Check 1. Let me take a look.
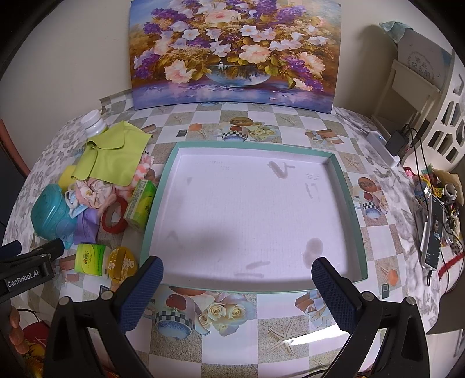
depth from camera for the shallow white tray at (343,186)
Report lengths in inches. Approx. 10.4 in
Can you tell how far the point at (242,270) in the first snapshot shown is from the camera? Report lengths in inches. Approx. 8.5 in
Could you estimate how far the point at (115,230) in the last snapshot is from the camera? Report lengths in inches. Approx. 8.8 in
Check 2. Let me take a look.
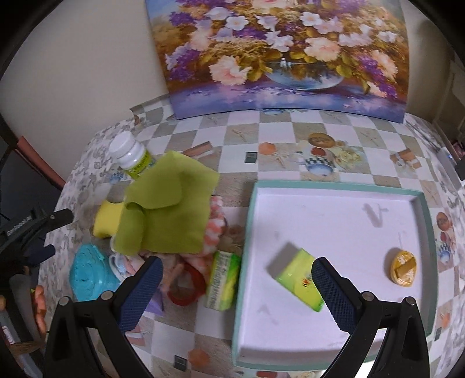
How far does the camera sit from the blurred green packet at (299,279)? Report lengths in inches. Approx. 6.8 in
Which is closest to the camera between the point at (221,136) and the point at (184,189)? The point at (184,189)
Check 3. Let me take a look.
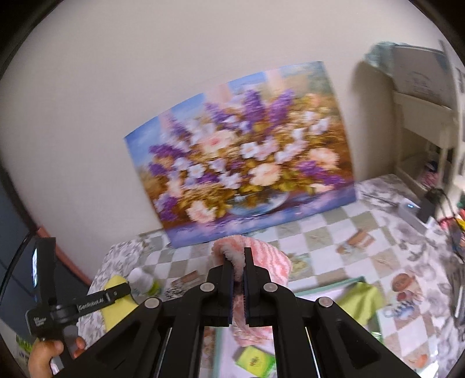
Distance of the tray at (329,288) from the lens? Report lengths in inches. Approx. 11.0 in
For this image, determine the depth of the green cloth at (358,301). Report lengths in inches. Approx. 8.8 in
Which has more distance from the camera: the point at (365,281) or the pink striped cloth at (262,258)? The point at (365,281)
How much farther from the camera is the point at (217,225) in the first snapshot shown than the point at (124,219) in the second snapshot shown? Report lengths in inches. 3.0 in
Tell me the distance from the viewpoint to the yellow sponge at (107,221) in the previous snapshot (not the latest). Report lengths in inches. Approx. 10.3 in
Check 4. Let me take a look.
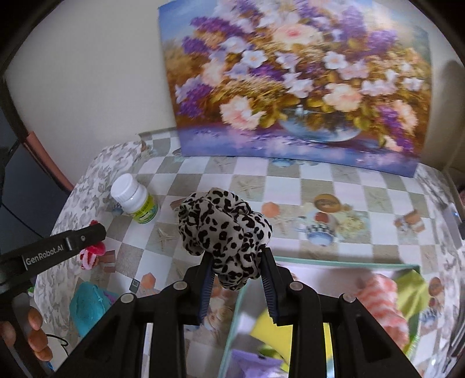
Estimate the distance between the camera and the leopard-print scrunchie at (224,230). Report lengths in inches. Approx. 4.1 in
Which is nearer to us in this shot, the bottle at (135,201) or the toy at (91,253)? The toy
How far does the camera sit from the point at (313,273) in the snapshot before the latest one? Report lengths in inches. Approx. 13.3 in
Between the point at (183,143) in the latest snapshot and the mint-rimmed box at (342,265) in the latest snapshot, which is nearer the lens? The mint-rimmed box at (342,265) in the latest snapshot
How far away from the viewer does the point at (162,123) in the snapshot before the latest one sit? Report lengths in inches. Approx. 16.4 in
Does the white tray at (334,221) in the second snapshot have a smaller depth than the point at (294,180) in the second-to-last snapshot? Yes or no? Yes
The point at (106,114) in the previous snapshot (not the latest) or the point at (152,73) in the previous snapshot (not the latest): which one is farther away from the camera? The point at (106,114) in the previous snapshot (not the latest)
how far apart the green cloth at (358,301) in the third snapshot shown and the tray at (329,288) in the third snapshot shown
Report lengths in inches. Approx. 2.7 in
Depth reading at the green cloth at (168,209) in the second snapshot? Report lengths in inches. Approx. 7.4 in
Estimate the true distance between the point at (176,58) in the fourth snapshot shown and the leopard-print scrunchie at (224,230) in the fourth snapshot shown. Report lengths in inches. Approx. 14.5 in
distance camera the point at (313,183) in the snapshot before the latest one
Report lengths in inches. Approx. 16.9 in
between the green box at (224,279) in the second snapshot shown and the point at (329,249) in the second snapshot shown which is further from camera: The point at (329,249) in the second snapshot shown
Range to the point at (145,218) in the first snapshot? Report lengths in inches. Approx. 8.6 in
